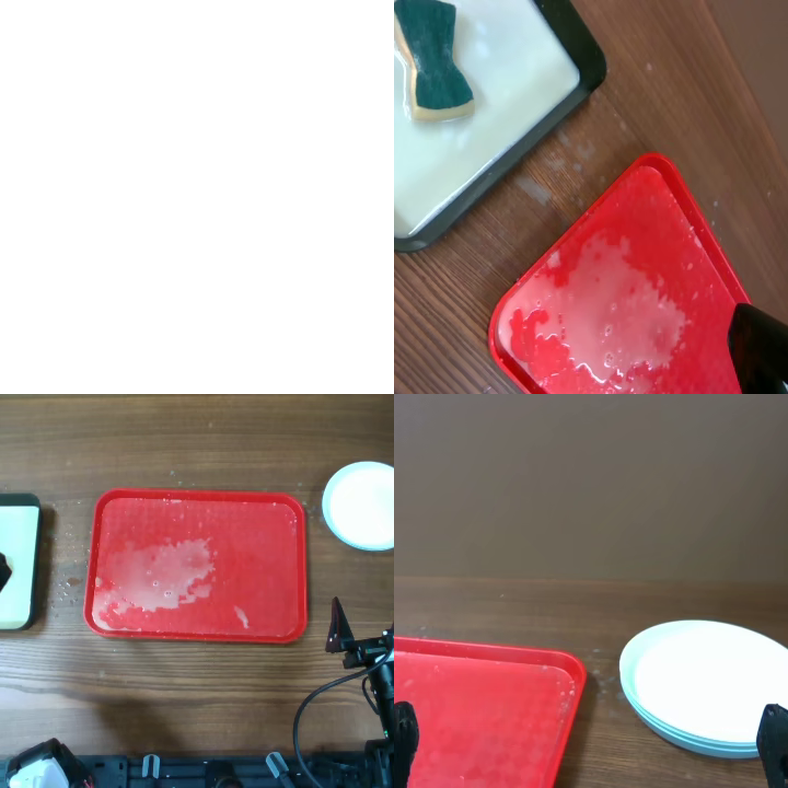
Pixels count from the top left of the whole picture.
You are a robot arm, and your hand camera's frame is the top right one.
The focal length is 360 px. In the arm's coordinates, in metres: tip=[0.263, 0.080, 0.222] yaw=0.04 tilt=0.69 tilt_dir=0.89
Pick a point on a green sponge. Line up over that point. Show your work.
Green sponge: pixel (430, 57)
Going straight down, the gripper lands at: (425, 252)
Offset right in the image ≈ 0.002 m
Offset up in the image ≈ 0.155 m
Image right, in the arm's axes = (cos(yaw), sin(yaw)) = (cos(0.04), sin(0.04)) = (0.999, 0.040)
Image up, in the arm's axes = (-sin(yaw), cos(yaw)) = (-0.040, 0.999)
Move = offset right × image right + offset up × image up = 0.002 × (0.999, 0.040) + 0.155 × (-0.040, 0.999) = (-0.004, 0.155) m
Target = tip + move = (0.263, 0.080) + (-0.004, 0.155) = (0.259, 0.235) m
Length of the move = √((-0.004)² + 0.155²) = 0.155 m
Already lined up (within 0.02 m)? 0.155 ≥ 0.02, so no
